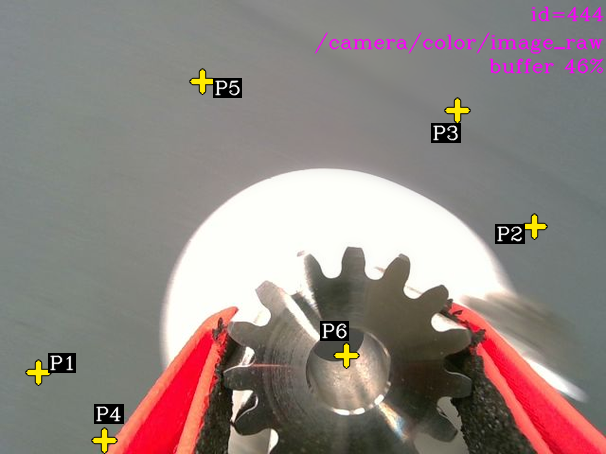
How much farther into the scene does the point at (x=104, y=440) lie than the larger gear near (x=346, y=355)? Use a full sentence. The depth offset of the point at (x=104, y=440) relative to the larger gear near (x=346, y=355) is 0.060 metres.
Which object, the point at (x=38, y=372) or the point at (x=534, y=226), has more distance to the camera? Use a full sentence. Seen from the camera, of the point at (x=38, y=372) and the point at (x=534, y=226) the further one is the point at (x=534, y=226).
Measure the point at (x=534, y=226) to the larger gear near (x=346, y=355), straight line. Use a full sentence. The distance of the point at (x=534, y=226) from the larger gear near (x=346, y=355) is about 0.132 metres.
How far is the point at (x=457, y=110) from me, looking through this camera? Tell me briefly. The point at (x=457, y=110) is at a depth of 0.165 metres.
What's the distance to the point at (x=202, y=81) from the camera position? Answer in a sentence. The distance between the camera and the point at (x=202, y=81) comes out to 0.161 metres.
